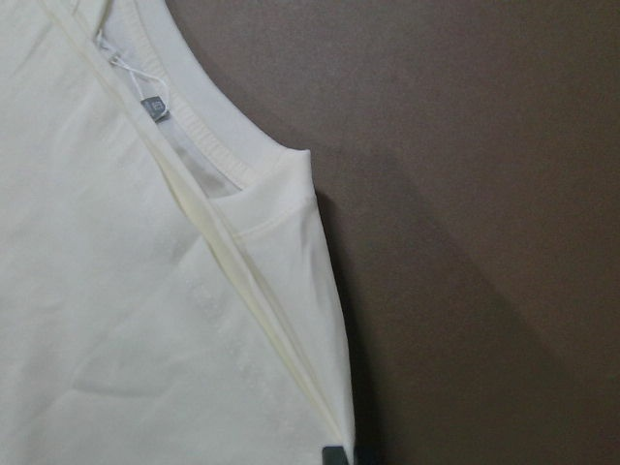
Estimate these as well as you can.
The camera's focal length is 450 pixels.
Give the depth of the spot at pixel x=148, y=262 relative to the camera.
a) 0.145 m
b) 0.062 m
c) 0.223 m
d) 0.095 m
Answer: c)
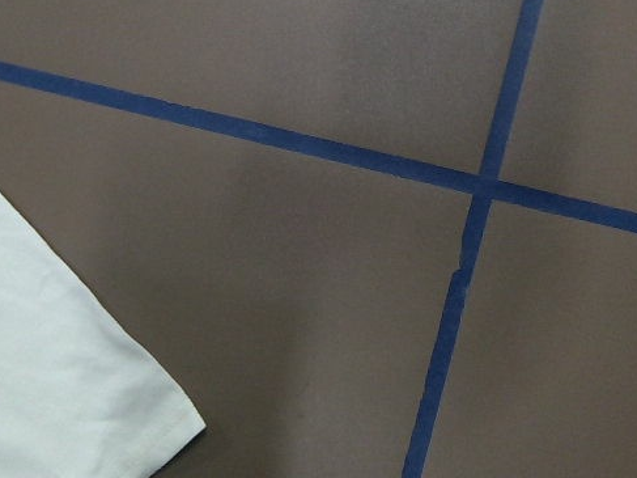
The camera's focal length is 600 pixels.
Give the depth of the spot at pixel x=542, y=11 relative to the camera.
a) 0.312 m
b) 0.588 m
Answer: a)
